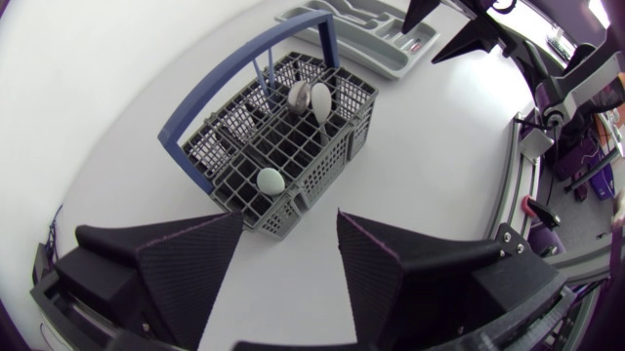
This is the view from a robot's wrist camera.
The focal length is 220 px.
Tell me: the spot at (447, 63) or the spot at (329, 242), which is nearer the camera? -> The nearer one is the spot at (329, 242).
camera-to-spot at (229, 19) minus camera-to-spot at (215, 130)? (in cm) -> About 39.3 cm further away.
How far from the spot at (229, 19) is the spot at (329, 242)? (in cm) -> approx 76.6 cm
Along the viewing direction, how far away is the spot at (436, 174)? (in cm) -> I'd say 31.2 cm.
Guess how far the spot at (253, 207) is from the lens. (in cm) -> 20.7 cm, roughly.
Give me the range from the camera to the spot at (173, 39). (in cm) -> 53.0 cm or so.
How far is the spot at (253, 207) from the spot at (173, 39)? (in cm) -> I'd say 64.0 cm.
